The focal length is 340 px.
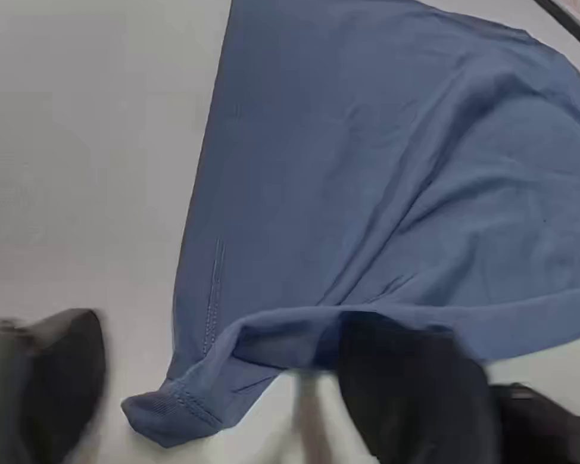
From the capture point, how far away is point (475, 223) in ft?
0.68

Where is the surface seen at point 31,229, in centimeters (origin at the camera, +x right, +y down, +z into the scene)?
(-12.4, 0.4, 13.3)

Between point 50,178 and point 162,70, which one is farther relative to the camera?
point 162,70

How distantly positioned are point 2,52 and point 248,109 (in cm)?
22.0

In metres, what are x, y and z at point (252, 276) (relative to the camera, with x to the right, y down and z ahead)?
(-0.017, 0.021, 0.156)

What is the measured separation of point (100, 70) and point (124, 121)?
6.1 cm

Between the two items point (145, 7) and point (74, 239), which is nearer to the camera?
point (74, 239)

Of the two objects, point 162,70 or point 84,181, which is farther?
point 162,70

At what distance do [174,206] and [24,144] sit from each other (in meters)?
0.10

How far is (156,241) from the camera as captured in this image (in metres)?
0.15

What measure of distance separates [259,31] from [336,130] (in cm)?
12.7

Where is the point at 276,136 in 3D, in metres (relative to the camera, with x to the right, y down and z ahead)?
(-0.008, -0.058, 0.200)

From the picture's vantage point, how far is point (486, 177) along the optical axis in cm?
22.8

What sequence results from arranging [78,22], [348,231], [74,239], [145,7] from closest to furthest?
[74,239] → [348,231] → [78,22] → [145,7]

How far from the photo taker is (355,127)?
0.721 feet

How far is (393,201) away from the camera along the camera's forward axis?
19.7 centimetres

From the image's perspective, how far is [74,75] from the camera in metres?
0.18

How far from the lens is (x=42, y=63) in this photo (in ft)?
0.60

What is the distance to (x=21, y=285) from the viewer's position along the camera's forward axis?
120 mm

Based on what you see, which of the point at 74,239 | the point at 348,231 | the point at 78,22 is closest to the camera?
the point at 74,239

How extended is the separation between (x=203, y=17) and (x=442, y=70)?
233 mm

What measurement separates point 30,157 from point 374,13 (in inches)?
14.45

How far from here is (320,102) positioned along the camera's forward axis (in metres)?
0.23
